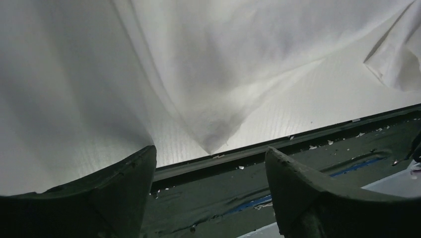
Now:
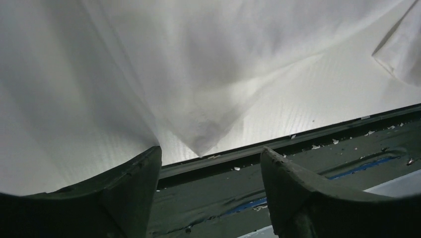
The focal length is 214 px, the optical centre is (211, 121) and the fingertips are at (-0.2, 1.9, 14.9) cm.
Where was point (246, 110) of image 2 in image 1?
[252, 111]
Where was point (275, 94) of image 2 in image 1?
[279, 96]
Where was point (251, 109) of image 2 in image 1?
[257, 110]
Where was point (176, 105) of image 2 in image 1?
[191, 105]
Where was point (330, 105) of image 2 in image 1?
[326, 108]
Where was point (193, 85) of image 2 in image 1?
[207, 85]
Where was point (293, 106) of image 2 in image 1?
[293, 108]
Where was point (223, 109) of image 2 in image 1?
[232, 110]
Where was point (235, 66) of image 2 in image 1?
[248, 69]
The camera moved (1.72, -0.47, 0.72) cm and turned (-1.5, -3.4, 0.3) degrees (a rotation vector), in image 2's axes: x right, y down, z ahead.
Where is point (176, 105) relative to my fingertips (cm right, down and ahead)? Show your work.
In image 1: (191, 105)
Lens distortion: small
Without the rotation = (191, 105) rotated by (1.5, 3.4, -0.3) degrees = (204, 99)
Parallax in x = 204 - 176 = 28 px
Pixels from centre = 204 - 211 = -7 px
Depth = (focal length * move right - pixels from centre * move ahead) / parallax = (214 * 1.72 - (-7) * 0.72) / 28 = (368.08 - (-5.04)) / 28 = 373.12 / 28 = 13.3 cm
Right of the camera = (x - centre x) * depth / focal length = (176 - 211) * 13.3 / 214 = -2.2 cm
Down from the camera = (y - centre y) * depth / focal length = (105 - 121) * 13.3 / 214 = -1.0 cm
From the fingertips = (right, down, depth) - fingertips = (-2.2, -1.0, 13.3) - (-0.2, 1.9, 14.9) = (-2.0, -2.9, -1.6) cm
Is that point where the fingertips would close? no
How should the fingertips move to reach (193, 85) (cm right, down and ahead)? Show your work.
In image 1: (207, 85)
Lens distortion: small
Without the rotation = (207, 85) rotated by (1.5, 3.4, -0.3) degrees = (220, 79)
Parallax in x = 220 - 193 = 27 px
Pixels from centre = 220 - 211 = 9 px
Depth = (focal length * move right - pixels from centre * move ahead) / parallax = (214 * 1.72 - 9 * 0.72) / 27 = (368.08 - 6.48) / 27 = 361.6 / 27 = 13.4 cm
Right of the camera = (x - centre x) * depth / focal length = (193 - 211) * 13.4 / 214 = -1.1 cm
Down from the camera = (y - centre y) * depth / focal length = (85 - 121) * 13.4 / 214 = -2.3 cm
From the fingertips = (right, down, depth) - fingertips = (-1.1, -2.3, 13.4) - (-0.2, 1.9, 14.9) = (-0.9, -4.2, -1.5) cm
Is that point where the fingertips would close? no
